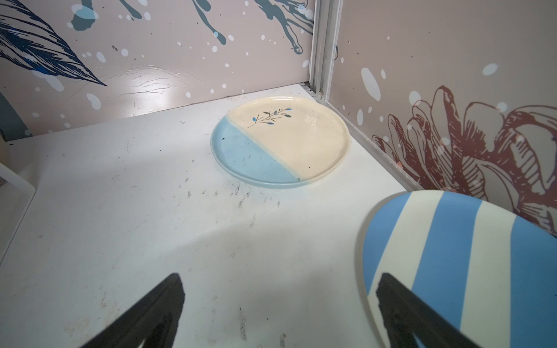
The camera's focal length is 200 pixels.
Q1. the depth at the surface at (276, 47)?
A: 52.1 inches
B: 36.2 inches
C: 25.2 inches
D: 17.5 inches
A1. D: 17.5 inches

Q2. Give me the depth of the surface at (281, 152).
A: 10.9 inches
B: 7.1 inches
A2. A: 10.9 inches

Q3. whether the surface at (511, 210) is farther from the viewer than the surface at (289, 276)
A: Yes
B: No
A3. A: Yes

